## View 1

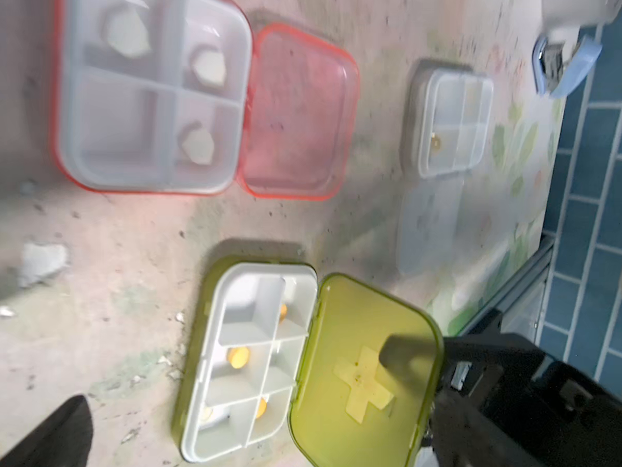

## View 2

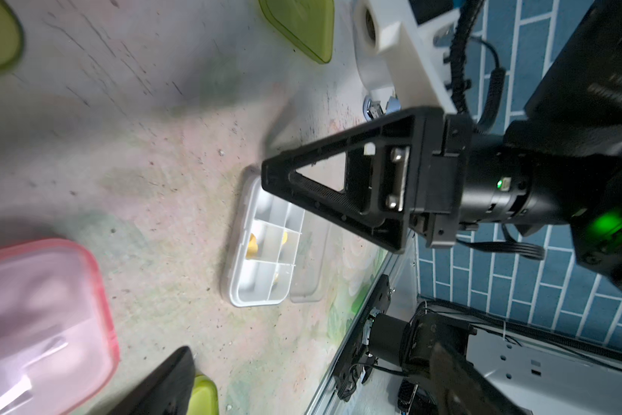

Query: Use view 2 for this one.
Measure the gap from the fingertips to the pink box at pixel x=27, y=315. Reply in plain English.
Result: Around 0.109 meters, I'd say.
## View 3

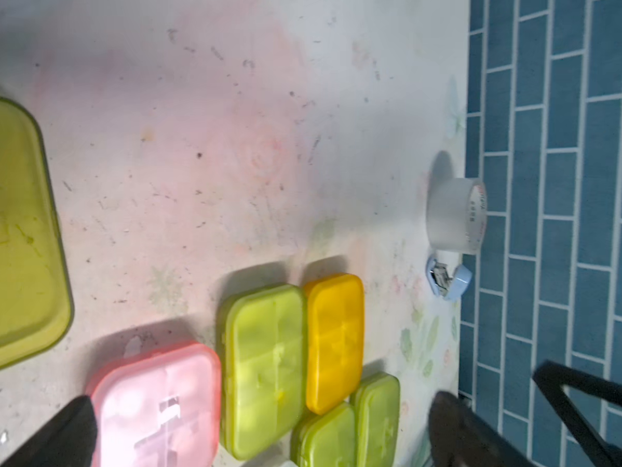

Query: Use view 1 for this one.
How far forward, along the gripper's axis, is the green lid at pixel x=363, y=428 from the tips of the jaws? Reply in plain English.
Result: 0.044 meters forward.
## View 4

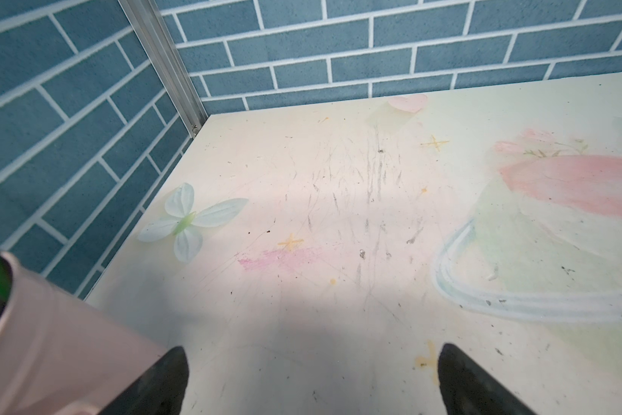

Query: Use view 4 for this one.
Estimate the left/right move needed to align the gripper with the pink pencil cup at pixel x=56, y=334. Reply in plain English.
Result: Best guess: 0.105 meters to the left.
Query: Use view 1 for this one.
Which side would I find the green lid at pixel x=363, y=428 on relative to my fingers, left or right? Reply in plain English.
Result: Easy: right.
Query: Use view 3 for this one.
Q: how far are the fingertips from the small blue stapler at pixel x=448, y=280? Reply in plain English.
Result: My estimate: 0.448 meters.
